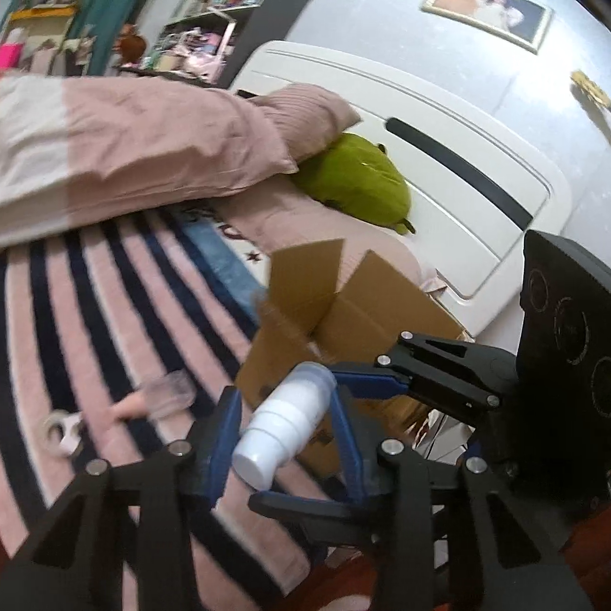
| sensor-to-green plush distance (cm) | 64 |
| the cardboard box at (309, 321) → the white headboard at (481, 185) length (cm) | 67 |
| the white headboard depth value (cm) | 60 |
